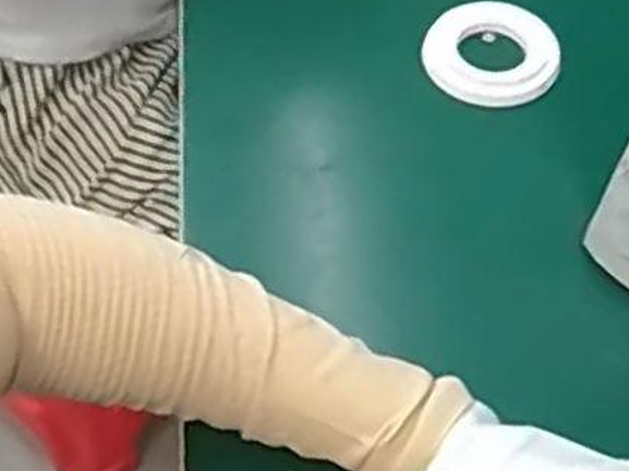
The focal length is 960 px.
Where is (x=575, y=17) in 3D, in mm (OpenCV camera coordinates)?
(198, -166, 731)

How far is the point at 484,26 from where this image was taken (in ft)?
1.767

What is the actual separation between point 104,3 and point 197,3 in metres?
0.079

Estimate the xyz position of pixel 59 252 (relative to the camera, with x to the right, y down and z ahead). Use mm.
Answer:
(-91, 6, 337)

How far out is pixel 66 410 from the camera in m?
1.125

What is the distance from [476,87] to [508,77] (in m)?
0.018

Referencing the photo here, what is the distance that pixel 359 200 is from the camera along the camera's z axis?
824mm

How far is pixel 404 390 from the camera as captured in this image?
0.358 metres

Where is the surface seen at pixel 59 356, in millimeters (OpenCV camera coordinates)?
(-92, 43, 343)

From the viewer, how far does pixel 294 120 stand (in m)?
0.821

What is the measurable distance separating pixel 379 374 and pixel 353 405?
0.017 meters

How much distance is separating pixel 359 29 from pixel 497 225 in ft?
0.636

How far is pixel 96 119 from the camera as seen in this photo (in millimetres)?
735

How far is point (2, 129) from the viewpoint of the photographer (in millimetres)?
734

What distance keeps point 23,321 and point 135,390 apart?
2.00 inches

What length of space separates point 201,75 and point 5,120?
164 mm

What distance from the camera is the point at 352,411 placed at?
35.1 cm

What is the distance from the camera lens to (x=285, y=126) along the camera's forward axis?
823 mm
